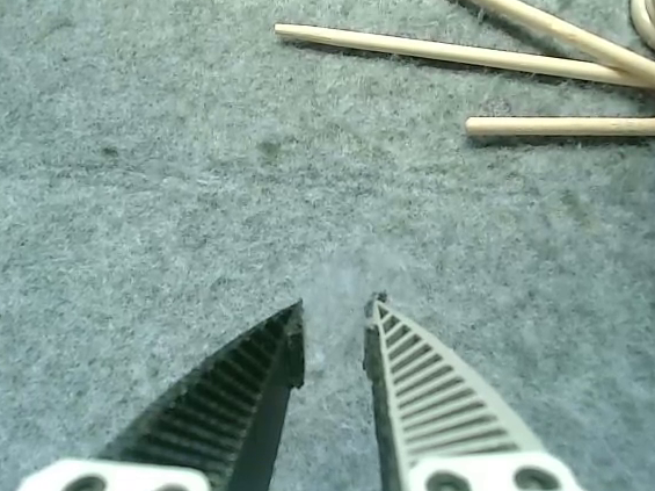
How far into the scene is the surface at 160,278, counting from the camera?
A) 26.3 cm
B) 12.5 cm
C) 18.1 cm
D) 8.6 cm
Answer:
C)
Guess how far the surface at 423,360 is from the lens.
A) 6.8 cm
B) 10.9 cm
Answer:
B)
If I'm looking through this camera, how far away is the surface at 489,351?
A) 16.0 cm
B) 1.8 cm
C) 7.8 cm
D) 3.8 cm
Answer:
A)
Determine the distance from the surface at 393,117 to the surface at 423,360.
A) 4.7 cm
B) 10.1 cm
C) 22.1 cm
Answer:
B)
What's the camera's distance to the surface at 393,117?
A) 90.2 cm
B) 53.1 cm
C) 18.4 cm
D) 31.2 cm
Answer:
C)
Tell me if the surface at 482,186 is nearer to the camera than 27 cm.
A) No
B) Yes
Answer:
B)
